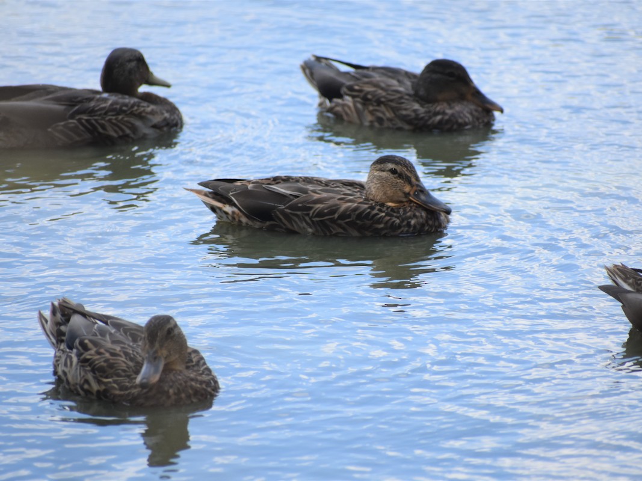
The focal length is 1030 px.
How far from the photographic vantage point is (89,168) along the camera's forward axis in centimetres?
1224

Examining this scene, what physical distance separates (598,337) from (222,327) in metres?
2.85

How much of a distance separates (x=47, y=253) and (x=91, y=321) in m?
2.48

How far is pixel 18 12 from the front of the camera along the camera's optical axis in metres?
19.1

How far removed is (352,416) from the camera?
21.4 feet

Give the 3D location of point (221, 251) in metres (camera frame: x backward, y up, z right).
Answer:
(-9.72, -0.10, -0.94)

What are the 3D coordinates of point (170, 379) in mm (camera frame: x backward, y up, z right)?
(-6634, -896, -968)

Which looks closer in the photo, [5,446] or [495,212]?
[5,446]

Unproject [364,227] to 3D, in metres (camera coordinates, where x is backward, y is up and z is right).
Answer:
(-10.14, 0.13, 0.43)

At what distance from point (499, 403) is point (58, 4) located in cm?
1567

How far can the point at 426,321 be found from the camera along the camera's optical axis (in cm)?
805

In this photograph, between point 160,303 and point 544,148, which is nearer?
point 160,303

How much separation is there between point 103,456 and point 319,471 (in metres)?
1.27

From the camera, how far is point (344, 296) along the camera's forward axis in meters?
8.56

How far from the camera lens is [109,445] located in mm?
6174

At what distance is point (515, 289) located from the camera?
28.4 ft

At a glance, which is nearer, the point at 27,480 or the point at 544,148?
the point at 27,480

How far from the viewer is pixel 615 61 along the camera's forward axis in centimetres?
1642

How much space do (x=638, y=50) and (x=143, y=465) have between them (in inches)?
527

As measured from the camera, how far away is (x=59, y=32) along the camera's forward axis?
18022 mm

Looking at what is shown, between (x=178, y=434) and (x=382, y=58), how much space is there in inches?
465

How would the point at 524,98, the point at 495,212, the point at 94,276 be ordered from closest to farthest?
the point at 94,276 → the point at 495,212 → the point at 524,98

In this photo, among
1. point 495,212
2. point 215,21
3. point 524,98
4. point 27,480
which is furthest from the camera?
point 215,21
